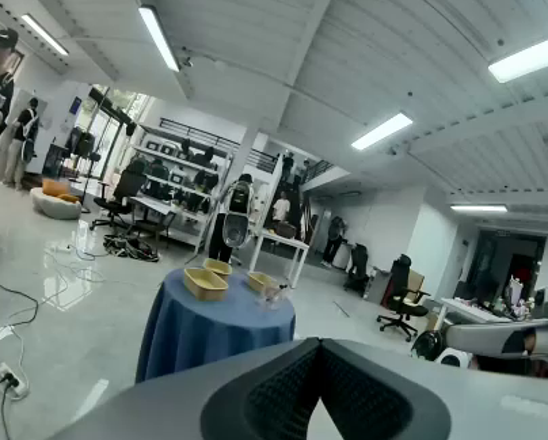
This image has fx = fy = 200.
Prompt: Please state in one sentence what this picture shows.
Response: The picture shows a tilted view of a bright indoor workspace, with a round table under a blue cloth in the middle and shelves, office chairs and desks behind it.

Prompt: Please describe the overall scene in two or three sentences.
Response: The photograph shows a spacious room with a glossy pale floor, white walls and a white ceiling fitted with bright strip lights. A cloth-covered round table holding yellow containers stands near the centre, while loaded shelves, black office chairs and desks occupy the background. Dark gripper fingers extend into view at the bottom edge, and cables lie on the floor at the left.

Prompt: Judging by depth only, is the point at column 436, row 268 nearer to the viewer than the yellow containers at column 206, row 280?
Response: No.

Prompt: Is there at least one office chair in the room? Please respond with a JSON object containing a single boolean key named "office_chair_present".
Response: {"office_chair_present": true}

